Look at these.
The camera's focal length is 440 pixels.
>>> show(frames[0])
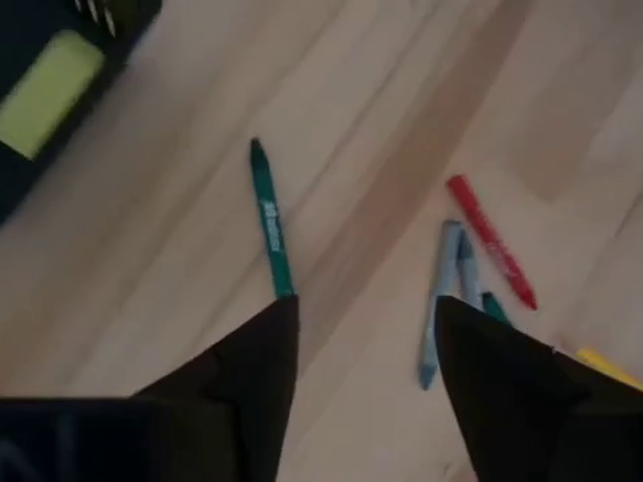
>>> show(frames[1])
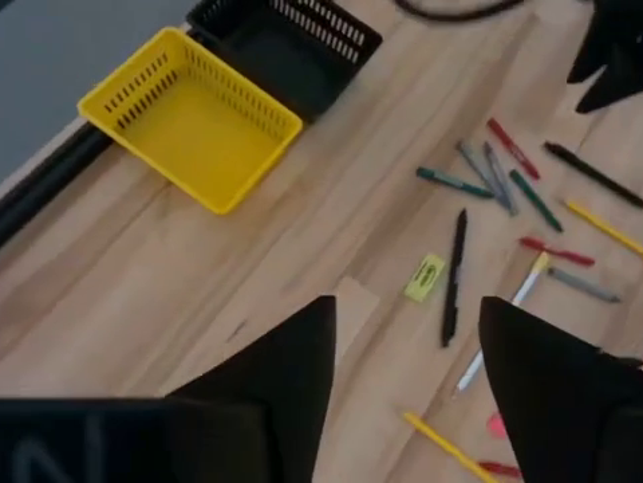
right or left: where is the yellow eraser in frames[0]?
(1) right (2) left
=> 2
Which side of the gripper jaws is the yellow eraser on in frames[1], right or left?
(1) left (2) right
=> 2
